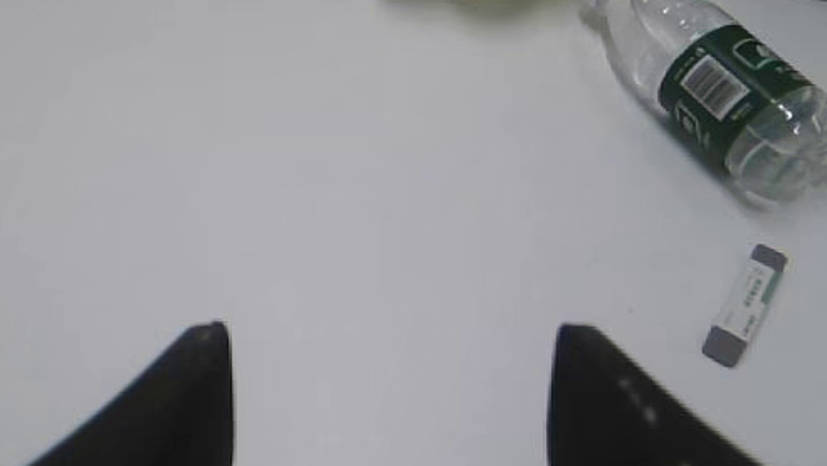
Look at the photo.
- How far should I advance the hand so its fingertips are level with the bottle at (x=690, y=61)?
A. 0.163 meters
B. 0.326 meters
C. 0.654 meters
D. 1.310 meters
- B. 0.326 meters
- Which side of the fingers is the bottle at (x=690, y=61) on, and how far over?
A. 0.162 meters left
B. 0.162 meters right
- B. 0.162 meters right
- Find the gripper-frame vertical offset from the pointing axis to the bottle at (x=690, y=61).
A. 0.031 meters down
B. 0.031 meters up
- A. 0.031 meters down
